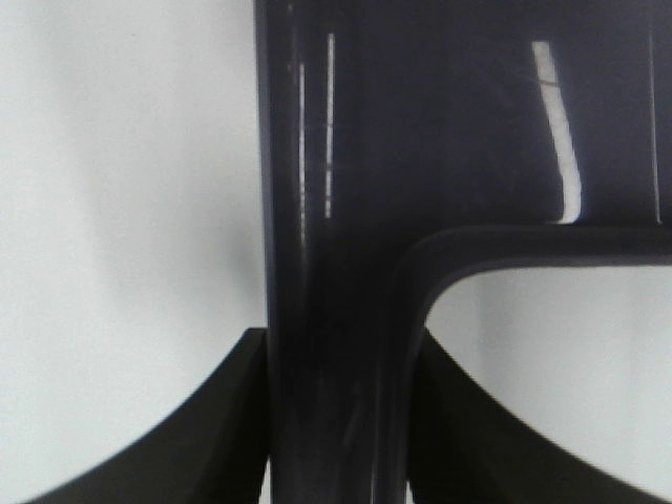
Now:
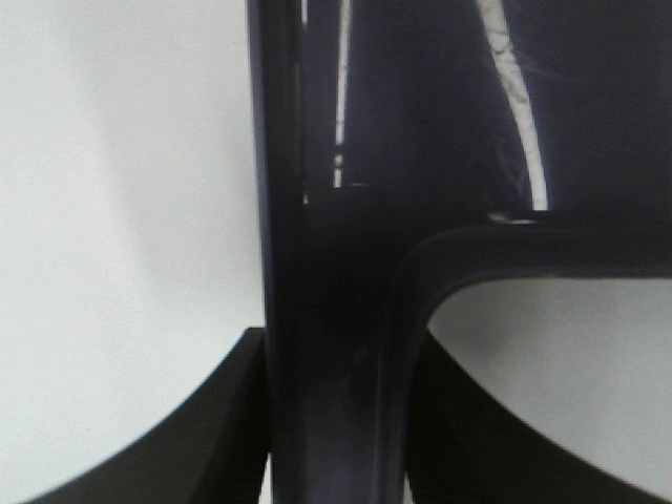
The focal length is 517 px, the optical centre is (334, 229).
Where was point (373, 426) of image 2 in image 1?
moved
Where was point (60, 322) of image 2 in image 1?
out of view
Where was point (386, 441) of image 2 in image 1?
moved
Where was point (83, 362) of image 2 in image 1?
out of view
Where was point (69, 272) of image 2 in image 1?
out of view
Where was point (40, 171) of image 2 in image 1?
out of view
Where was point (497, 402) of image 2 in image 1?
on the gripper
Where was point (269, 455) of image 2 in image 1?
moved
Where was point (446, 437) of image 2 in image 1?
on the gripper
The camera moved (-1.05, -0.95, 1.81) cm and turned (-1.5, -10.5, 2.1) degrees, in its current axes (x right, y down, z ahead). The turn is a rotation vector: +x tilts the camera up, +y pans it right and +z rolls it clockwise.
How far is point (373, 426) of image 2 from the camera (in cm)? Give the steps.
In image 1: it moved, so can't triangulate
Depth ≈ 12.3 cm
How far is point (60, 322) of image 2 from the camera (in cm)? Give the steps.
In image 1: out of view, so can't triangulate
Depth ≈ 17.1 cm
